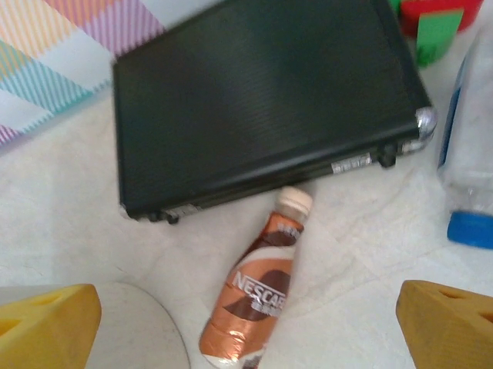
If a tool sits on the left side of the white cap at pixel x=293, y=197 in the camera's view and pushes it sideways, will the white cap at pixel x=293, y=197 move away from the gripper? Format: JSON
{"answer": "yes"}
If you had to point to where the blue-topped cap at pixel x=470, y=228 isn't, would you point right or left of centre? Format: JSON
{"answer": "left"}
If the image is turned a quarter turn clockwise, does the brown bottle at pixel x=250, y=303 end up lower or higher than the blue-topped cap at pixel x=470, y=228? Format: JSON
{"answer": "higher"}
